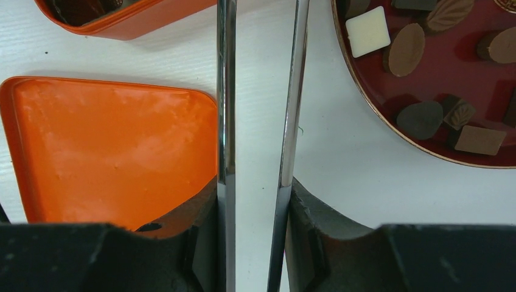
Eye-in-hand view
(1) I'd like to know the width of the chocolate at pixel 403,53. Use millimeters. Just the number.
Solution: 25
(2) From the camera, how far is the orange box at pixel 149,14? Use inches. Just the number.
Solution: 6.6
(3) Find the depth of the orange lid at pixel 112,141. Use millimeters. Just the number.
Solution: 236
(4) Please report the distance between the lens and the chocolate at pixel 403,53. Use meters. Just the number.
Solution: 0.190
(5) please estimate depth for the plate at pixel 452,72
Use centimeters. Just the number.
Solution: 20.6
